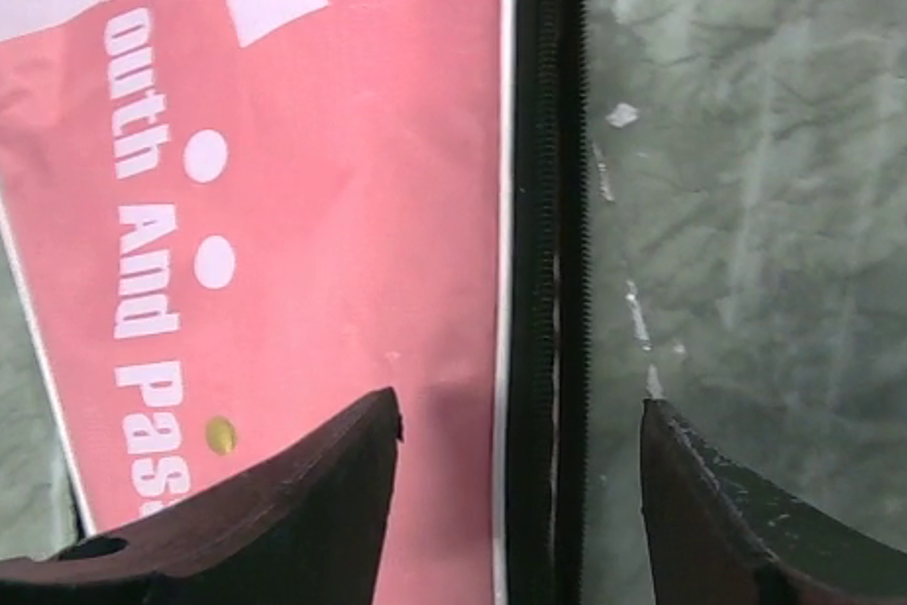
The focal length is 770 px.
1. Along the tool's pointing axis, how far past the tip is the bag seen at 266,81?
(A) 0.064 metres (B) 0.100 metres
A
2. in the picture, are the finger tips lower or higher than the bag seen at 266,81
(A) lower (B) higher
A
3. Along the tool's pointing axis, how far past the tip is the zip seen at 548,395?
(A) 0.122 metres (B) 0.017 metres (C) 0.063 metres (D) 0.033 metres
B
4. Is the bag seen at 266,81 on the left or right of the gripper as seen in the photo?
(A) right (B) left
B
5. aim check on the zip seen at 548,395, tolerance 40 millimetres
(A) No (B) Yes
B
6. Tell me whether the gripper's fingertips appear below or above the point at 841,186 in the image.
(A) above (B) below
B
